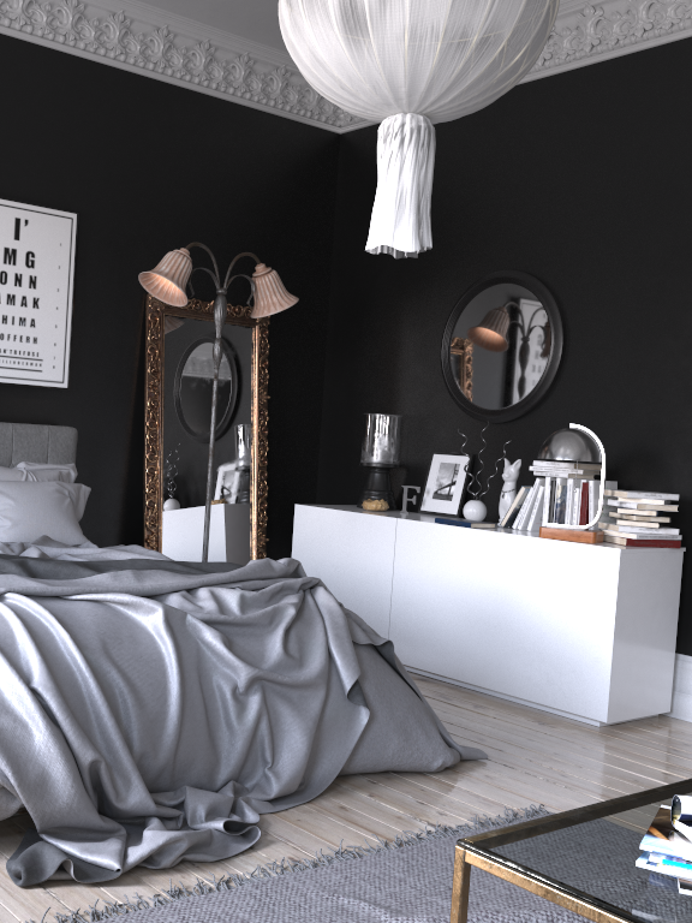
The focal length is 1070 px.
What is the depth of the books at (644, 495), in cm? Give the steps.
Edge pixels: (608, 493), (679, 497)
Physical span ≈ 36.1 cm
Span in the image = √((679 − 608)² + (497 − 493)²) = 71 px
Distance from the camera = focal length × physical span / span in the image = 1070 × 36.1 / 71 = 544.0 cm
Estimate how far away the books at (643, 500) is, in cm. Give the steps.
Edge pixels: (618, 498), (676, 500)
Physical span ≈ 29.7 cm
Span in the image = √((676 − 618)² + (500 − 498)²) = 58 px
Distance from the camera = focal length × physical span / span in the image = 1070 × 29.7 / 58 = 547.9 cm
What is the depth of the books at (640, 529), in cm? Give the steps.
Edge pixels: (601, 526), (680, 536)
Physical span ≈ 40.6 cm
Span in the image = √((680 − 601)² + (536 − 526)²) = 80 px
Distance from the camera = focal length × physical span / span in the image = 1070 × 40.6 / 80 = 543.0 cm
